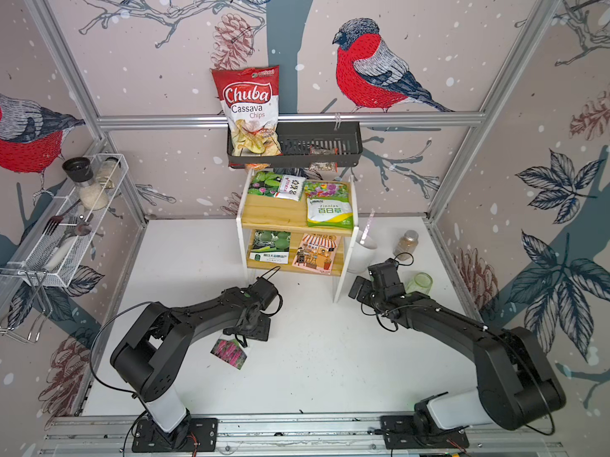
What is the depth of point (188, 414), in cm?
65.7
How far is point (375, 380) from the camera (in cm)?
83.7
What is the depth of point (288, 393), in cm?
81.3
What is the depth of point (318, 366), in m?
0.863
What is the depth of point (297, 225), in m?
0.753
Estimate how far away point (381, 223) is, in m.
1.239
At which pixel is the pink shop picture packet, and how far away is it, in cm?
(318, 252), 91.2 cm
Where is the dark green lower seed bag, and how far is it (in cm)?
(273, 247), 93.0 cm
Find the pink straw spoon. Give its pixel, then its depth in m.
(364, 234), 1.035 m
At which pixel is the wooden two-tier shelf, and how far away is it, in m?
(292, 225), 0.755 m
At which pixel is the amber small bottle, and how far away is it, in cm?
(406, 244), 103.5 cm
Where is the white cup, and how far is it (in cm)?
(370, 243), 102.8 cm
